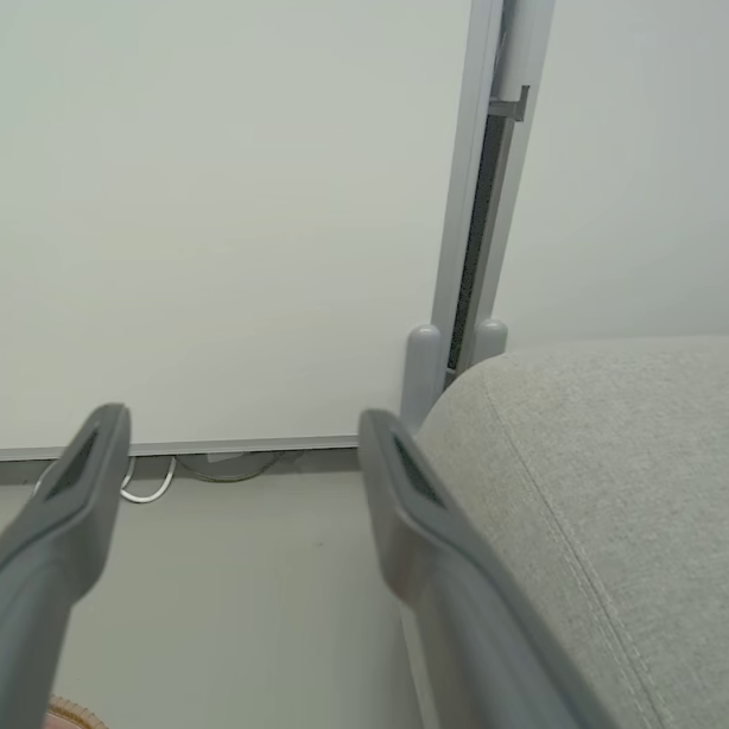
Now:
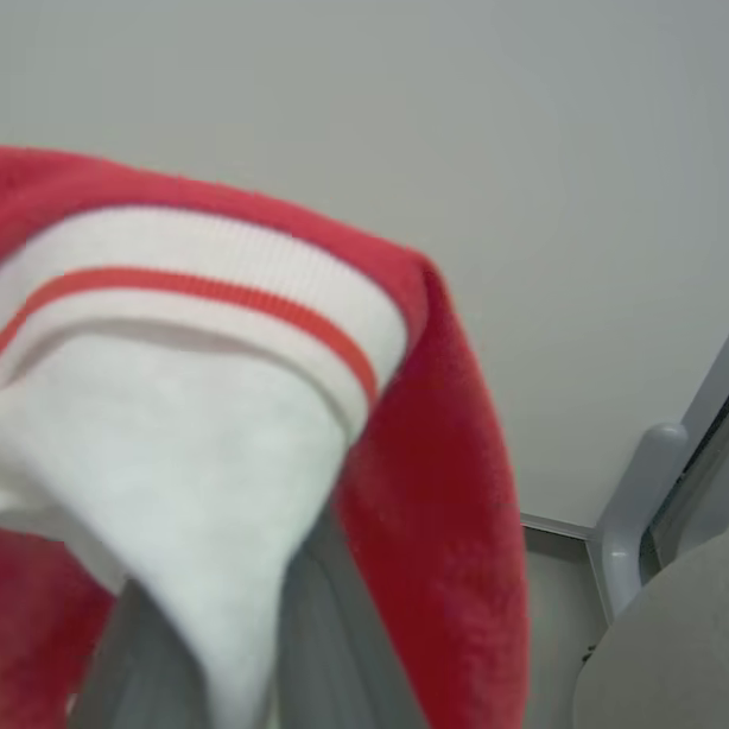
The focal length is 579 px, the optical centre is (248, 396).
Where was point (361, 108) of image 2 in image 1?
[94, 103]
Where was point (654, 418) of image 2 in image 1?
[409, 324]
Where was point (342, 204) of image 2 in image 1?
[102, 192]
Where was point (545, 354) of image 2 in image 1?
[311, 289]
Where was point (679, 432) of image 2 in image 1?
[432, 331]
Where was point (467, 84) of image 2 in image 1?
[177, 69]
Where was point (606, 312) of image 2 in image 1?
[346, 243]
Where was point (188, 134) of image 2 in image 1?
out of view
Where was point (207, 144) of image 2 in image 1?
out of view
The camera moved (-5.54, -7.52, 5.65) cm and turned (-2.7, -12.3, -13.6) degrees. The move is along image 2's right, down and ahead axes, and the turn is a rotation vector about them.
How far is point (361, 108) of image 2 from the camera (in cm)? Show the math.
Match in image 1: (94, 103)
Lens distortion: small
With the camera's turn undone = (94, 103) rotated by (2.7, 12.3, 13.6) degrees = (294, 61)
Disparity in x = 294 - 361 = -67 px
Pixels from centre = 294 - 248 = 46 px
Depth = (focal length · move right - pixels from centre · move ahead) / disparity = (579 · (-5.54) - 46 · 5.65) / (-67) = (-3207.66 - 259.9) / (-67) = -3467.56 / (-67) = 51.8 cm
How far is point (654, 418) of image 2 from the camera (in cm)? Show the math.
Match in image 1: (409, 324)
Lens distortion: too large to triangulate
Estimated depth ≈ 58.4 cm
